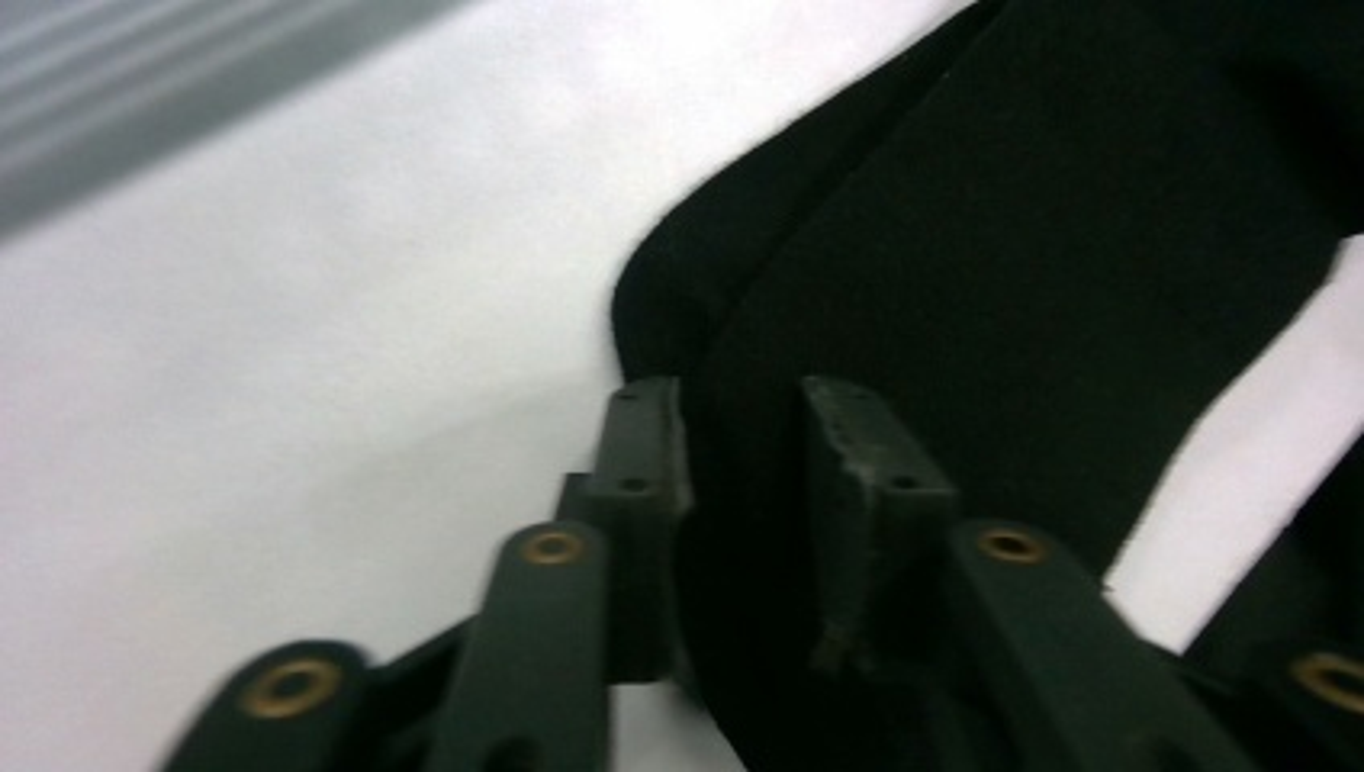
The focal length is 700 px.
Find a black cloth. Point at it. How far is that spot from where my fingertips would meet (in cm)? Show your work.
Where the fingertips would meet: at (741, 431), depth ≈ 11.4 cm
Black cloth: at (1024, 239), depth ≈ 12.1 cm
Ahead = object depth − fingertip depth = 12.1 − 11.4 = 0.7 cm
Right of the fingertips ≈ 5.0 cm
Down from the fingertips ≈ -3.3 cm
Total distance = √(ahead² + right² + down²) = √(0.7² + 5.0² + (-3.3)²) = 6.0 cm
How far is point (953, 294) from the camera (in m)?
0.115
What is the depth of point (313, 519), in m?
0.097
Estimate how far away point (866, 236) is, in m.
0.109
